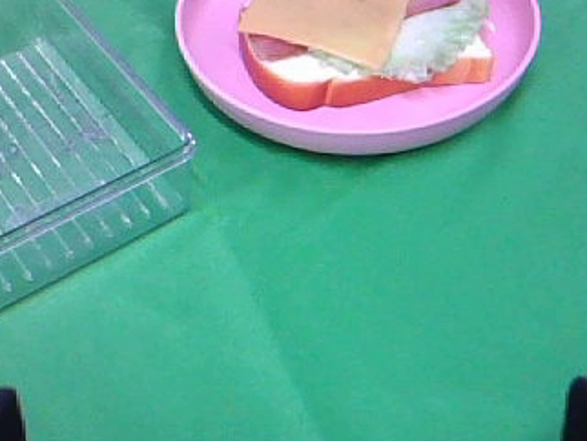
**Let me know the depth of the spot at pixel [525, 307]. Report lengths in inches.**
16.8 inches

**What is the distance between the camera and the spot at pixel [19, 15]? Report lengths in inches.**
21.3 inches

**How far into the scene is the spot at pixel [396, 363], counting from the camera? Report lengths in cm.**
40.8 centimetres

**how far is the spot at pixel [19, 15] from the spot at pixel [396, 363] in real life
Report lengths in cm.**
31.3 centimetres

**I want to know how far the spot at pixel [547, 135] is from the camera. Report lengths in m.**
0.498 metres

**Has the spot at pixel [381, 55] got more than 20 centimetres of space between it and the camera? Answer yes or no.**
Yes

